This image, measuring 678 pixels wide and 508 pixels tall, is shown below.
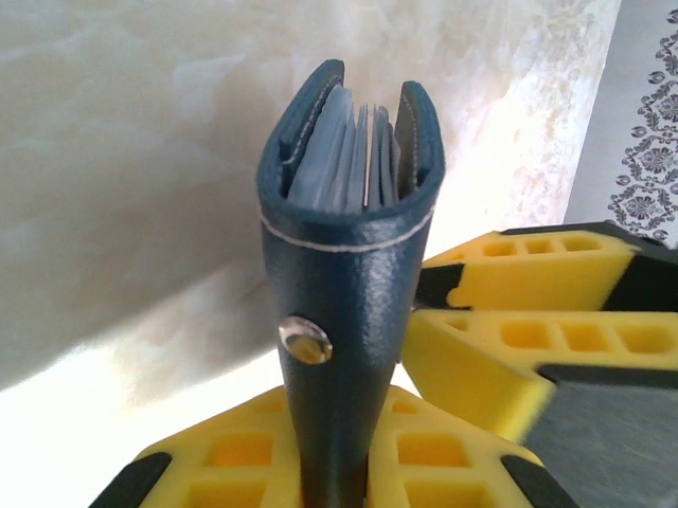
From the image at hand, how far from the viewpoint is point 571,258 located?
12.1 cm

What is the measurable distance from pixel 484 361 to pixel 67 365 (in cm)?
9.2

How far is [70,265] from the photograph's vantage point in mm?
87

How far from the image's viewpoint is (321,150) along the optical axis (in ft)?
0.21

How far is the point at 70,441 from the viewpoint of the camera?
0.10 metres

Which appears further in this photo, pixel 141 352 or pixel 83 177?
pixel 141 352

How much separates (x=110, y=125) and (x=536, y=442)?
0.11 meters

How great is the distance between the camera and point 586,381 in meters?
0.08

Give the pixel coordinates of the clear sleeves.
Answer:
(328, 148)

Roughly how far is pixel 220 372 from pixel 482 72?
192mm

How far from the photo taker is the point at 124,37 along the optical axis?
0.08 metres

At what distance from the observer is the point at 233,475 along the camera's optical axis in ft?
0.19

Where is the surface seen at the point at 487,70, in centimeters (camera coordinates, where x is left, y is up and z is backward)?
(-8.2, 9.8, -21.7)

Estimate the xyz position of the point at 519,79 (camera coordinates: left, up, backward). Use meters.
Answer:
(-0.117, 0.111, -0.257)

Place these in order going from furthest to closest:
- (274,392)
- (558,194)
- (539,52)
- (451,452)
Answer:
(558,194) > (539,52) > (274,392) > (451,452)

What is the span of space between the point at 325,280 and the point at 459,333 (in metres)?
0.06

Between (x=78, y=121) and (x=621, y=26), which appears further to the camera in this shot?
(x=621, y=26)

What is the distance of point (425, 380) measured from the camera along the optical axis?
4.19 inches
